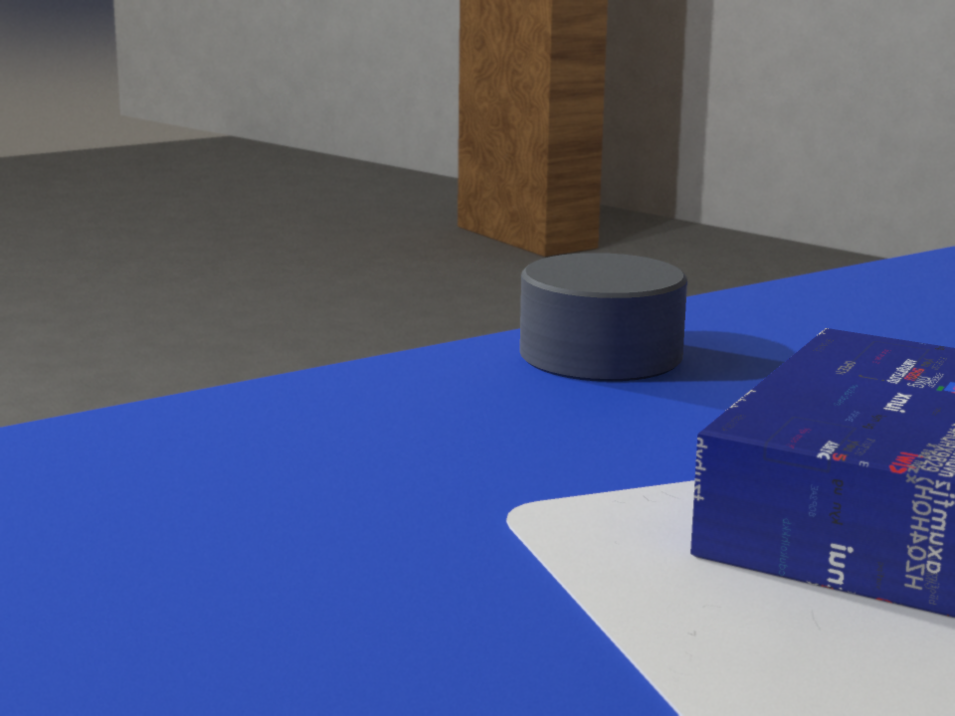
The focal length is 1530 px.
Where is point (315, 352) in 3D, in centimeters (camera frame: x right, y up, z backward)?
(-29.7, 1.0, -280.7)

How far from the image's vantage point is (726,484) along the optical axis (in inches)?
11.72

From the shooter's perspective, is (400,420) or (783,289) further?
(783,289)

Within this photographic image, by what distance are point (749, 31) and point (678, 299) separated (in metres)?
3.380

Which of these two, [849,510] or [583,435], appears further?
[583,435]

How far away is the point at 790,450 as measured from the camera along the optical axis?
289 millimetres

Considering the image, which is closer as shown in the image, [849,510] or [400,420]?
[849,510]

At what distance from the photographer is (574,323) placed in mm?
408

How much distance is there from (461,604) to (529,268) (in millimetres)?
160

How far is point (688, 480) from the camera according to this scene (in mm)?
346

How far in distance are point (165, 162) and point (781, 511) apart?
441.7 cm

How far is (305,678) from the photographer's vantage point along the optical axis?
0.260m

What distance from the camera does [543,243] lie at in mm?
3501

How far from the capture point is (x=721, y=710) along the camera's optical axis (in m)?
0.251

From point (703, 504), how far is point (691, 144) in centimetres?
361.0

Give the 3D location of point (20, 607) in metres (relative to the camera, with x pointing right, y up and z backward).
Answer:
(-0.085, -0.046, -0.283)

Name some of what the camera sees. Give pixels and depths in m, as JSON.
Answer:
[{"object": "cylinder", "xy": [603, 316], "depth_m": 0.405}]

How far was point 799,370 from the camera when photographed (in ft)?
1.095
